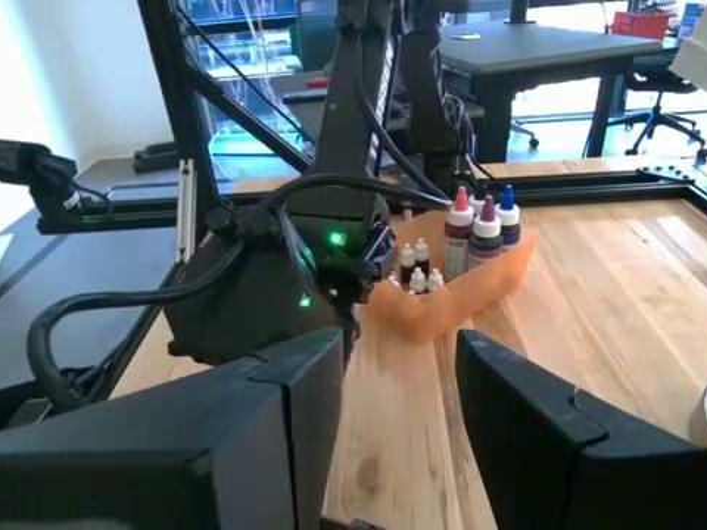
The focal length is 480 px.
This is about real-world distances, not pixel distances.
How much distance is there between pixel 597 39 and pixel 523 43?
0.16 metres

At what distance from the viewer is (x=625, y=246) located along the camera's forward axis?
60.4cm

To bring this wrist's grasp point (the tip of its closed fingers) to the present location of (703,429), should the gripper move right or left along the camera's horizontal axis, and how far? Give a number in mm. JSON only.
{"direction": "right", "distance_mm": 247}

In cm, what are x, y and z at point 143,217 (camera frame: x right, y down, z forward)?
(-33.1, -7.6, 75.4)

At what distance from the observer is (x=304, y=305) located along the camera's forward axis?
0.22 meters

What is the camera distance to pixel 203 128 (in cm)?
67.9

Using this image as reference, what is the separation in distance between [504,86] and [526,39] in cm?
28.9

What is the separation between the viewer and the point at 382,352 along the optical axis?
47.5cm

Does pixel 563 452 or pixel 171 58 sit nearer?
pixel 563 452

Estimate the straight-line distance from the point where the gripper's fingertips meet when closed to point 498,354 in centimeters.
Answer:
2.5

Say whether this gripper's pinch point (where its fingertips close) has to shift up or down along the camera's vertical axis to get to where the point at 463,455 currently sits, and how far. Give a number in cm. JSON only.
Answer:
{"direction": "down", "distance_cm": 13.1}

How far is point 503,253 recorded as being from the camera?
491 mm

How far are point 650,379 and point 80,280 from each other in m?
2.38

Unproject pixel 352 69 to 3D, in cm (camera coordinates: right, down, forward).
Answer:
(0.0, -14.2, 34.7)

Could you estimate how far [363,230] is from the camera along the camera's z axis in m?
0.29

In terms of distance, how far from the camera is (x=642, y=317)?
1.599 ft

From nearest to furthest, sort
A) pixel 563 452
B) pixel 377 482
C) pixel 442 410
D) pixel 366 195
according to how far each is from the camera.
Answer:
pixel 563 452 → pixel 366 195 → pixel 377 482 → pixel 442 410

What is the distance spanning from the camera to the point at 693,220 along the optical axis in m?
0.64

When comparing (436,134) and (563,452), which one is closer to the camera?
(563,452)

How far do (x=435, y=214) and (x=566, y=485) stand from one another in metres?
0.52

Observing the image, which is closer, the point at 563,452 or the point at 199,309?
the point at 563,452

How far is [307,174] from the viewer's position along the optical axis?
0.33 metres

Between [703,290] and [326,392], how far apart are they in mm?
581

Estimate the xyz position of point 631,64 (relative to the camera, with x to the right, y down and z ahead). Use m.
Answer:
(0.593, -0.430, 1.000)

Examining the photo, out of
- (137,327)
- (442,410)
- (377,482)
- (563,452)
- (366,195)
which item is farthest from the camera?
(137,327)

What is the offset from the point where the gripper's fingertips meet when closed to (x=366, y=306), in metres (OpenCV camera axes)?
(0.002, 0.029, 0.431)

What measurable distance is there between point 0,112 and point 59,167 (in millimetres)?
2788
